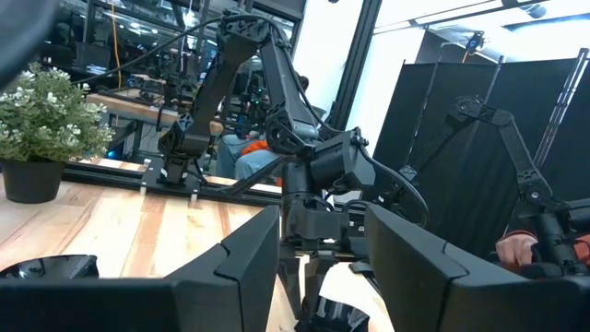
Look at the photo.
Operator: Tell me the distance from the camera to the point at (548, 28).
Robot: roughly 2.87 metres
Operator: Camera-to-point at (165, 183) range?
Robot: roughly 0.66 metres
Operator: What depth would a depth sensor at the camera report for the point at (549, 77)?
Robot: roughly 1.77 metres
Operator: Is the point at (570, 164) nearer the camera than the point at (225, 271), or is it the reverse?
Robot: the point at (225, 271)
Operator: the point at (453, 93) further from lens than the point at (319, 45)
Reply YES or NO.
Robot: NO
